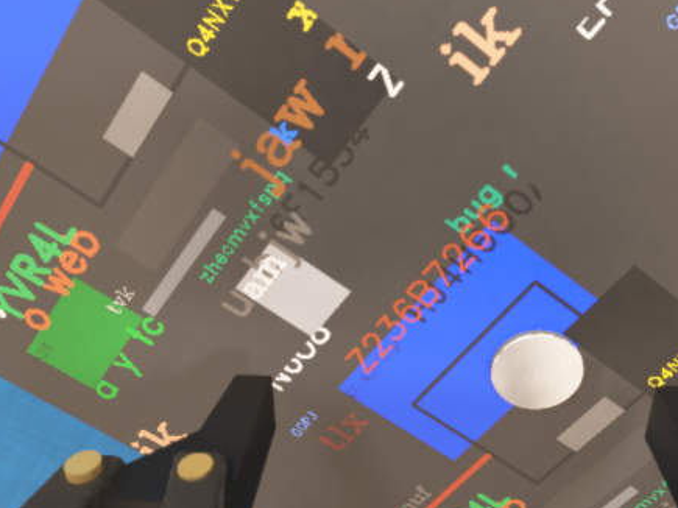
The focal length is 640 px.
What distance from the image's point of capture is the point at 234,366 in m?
0.138

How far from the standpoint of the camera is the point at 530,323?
0.409ft

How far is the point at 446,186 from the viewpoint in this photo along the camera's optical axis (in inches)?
4.48

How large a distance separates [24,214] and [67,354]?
3.2 cm

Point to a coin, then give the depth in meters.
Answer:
(536, 370), 0.127 meters

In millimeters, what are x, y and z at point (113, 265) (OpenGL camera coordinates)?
(-43, -2, -130)

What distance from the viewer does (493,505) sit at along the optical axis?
14.8 cm

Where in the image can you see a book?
(459, 194)

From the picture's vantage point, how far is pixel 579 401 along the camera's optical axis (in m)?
0.132

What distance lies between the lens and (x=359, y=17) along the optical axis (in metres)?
0.103

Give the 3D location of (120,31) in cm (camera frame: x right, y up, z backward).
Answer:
(-3.6, 3.7, -10.9)

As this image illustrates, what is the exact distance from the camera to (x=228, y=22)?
0.106 m

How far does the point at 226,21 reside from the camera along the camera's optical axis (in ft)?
0.347
